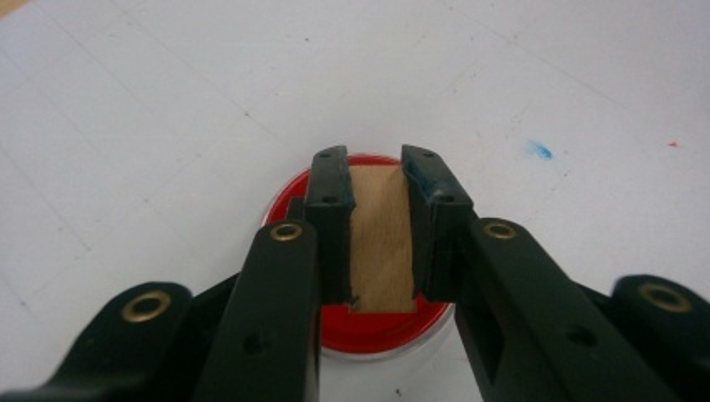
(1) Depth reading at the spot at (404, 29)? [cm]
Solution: That's 19.3 cm.
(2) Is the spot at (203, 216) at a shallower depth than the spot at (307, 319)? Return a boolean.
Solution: False
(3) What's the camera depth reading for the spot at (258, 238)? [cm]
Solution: 7.5 cm or so.
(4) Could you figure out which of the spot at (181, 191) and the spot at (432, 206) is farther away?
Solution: The spot at (181, 191) is further.
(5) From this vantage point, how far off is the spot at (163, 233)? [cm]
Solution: Looks like 15.5 cm.
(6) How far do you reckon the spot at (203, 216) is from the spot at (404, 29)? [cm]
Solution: About 13.9 cm, straight-line.
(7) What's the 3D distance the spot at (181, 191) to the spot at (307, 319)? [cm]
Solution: approx 12.9 cm
